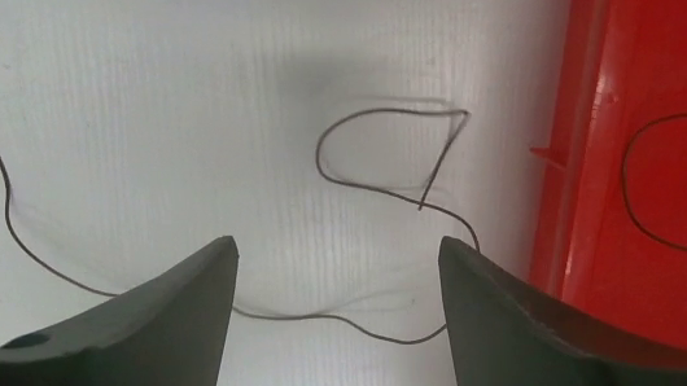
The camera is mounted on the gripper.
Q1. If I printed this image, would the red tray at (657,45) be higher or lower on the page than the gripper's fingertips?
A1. Higher

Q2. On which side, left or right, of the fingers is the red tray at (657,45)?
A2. Right

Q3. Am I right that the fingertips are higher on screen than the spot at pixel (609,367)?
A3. Yes

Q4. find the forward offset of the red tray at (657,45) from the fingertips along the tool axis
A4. 14.2 cm

